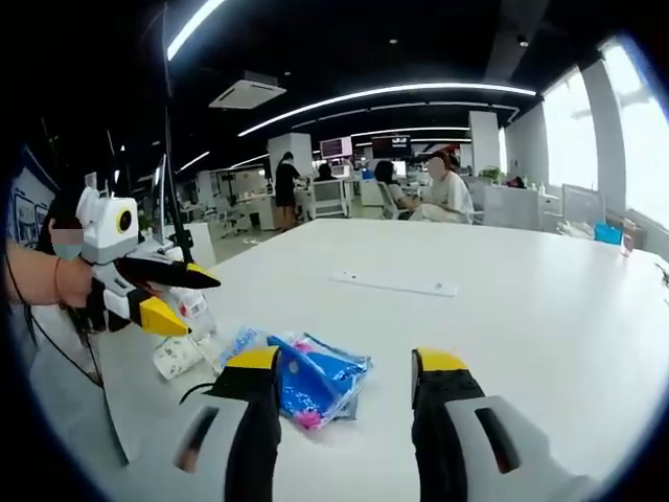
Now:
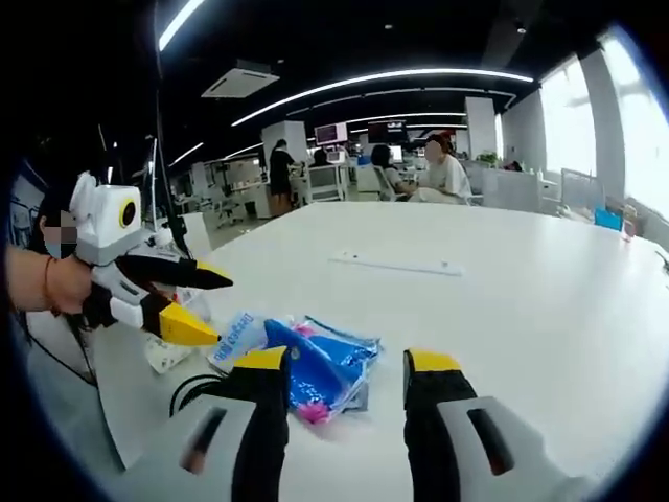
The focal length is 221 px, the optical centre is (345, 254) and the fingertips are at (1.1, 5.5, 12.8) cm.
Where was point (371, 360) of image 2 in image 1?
[361, 375]
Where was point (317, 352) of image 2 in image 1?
[313, 367]
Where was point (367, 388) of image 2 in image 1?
[356, 400]
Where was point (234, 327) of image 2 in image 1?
[239, 341]
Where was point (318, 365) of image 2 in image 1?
[313, 379]
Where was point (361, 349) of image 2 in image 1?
[352, 366]
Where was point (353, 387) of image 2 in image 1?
[343, 398]
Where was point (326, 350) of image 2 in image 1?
[321, 366]
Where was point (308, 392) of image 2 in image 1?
[304, 402]
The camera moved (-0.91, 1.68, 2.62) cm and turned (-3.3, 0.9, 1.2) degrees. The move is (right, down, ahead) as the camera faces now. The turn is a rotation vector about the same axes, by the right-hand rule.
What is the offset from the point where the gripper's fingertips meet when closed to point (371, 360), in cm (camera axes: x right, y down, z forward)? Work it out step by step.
Match in image 1: (361, 375)
Lens distortion: significant, but it mostly cancels in the depth
Without the rotation = (361, 375) rotated by (3.3, -0.9, -1.2) degrees = (359, 359)
Shift in x = 359 − 371 = -12 px
Pixels from centre = 359 − 345 = 14 px
Depth = (focal length × move right − pixels from centre × move ahead) ÷ shift = (221 × (-0.91) − 14 × 2.62) ÷ (-12) = (-201.11 − 36.68) ÷ (-12) = -237.79 ÷ (-12) = 19.8 cm
Right of the camera ≈ 2.6 cm
Down from the camera ≈ 10.4 cm
From the fingertips = (right, down, depth) − fingertips = (2.6, 10.4, 19.8) − (1.1, 5.5, 12.8) = (1.5, 4.9, 7.0) cm
Would the fingertips close on that exact spot? no
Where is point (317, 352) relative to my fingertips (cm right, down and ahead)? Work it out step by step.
Match in image 1: (313, 367)
Lens distortion: small
Without the rotation = (313, 367) rotated by (3.3, -0.9, -1.2) degrees = (313, 352)
Shift in x = 313 − 317 = -4 px, too small to triangulate
Depth by eye ≈ 20.1 cm
Right of the camera ≈ -2.8 cm
Down from the camera ≈ 9.7 cm
From the fingertips = (right, down, depth) − fingertips = (-2.8, 9.7, 20.1) − (1.1, 5.5, 12.8) = (-3.9, 4.2, 7.3) cm
Would the fingertips close on that exact spot? no
